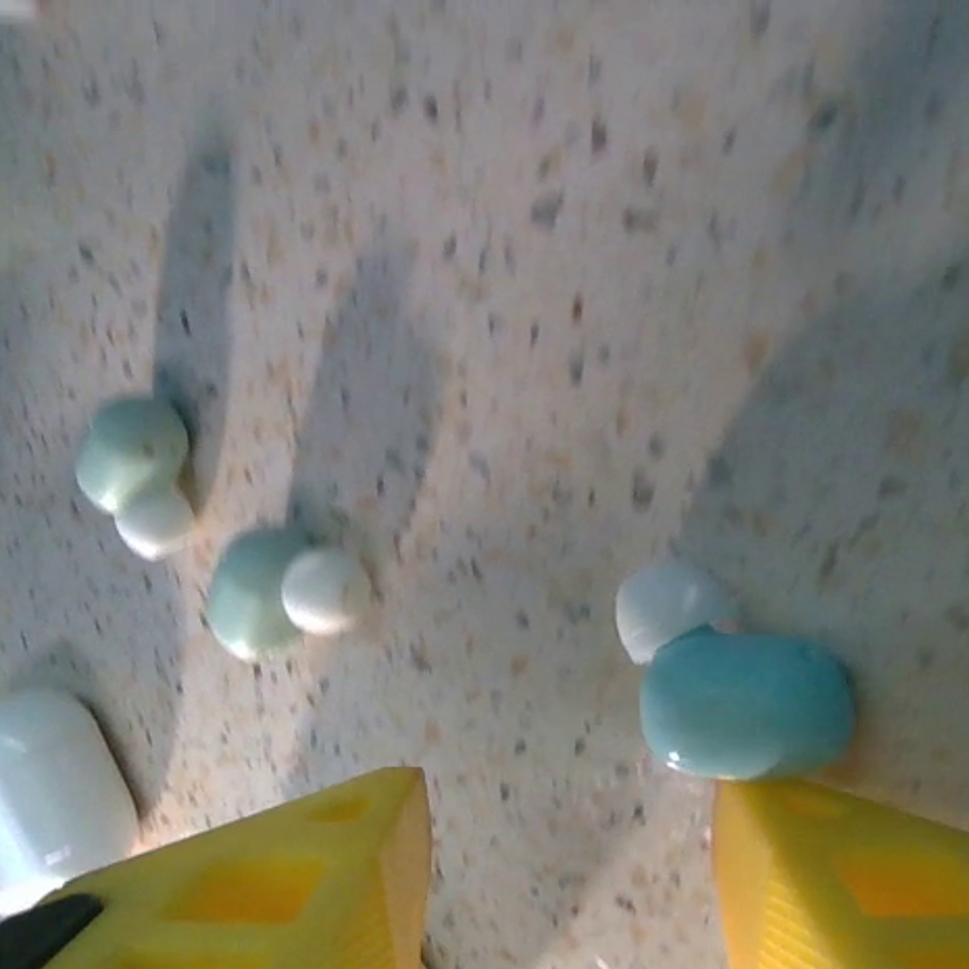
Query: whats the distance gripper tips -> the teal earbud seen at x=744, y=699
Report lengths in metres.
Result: Distance is 0.024 metres.
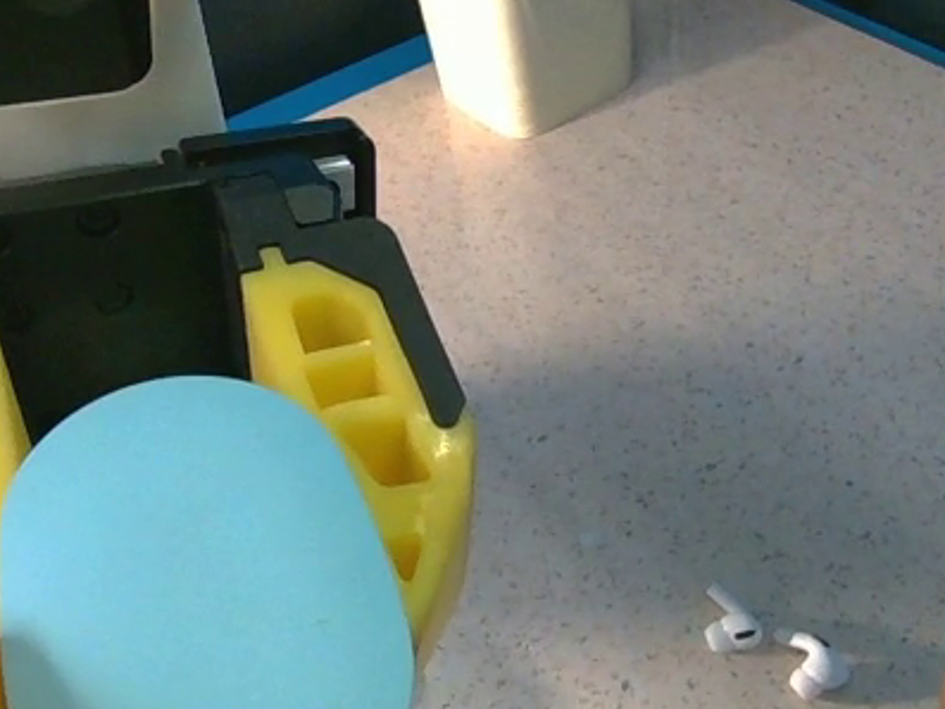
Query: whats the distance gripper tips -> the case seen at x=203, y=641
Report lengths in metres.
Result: Distance is 0.027 metres.
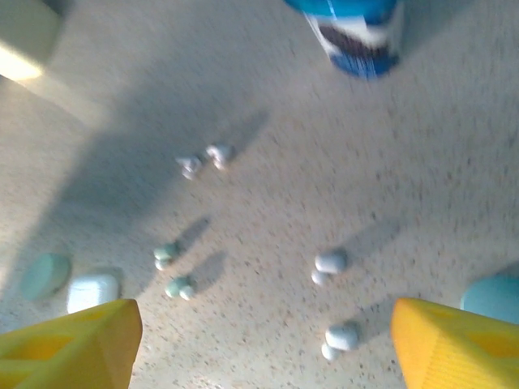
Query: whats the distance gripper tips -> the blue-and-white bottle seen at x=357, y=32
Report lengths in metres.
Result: Distance is 0.195 metres.
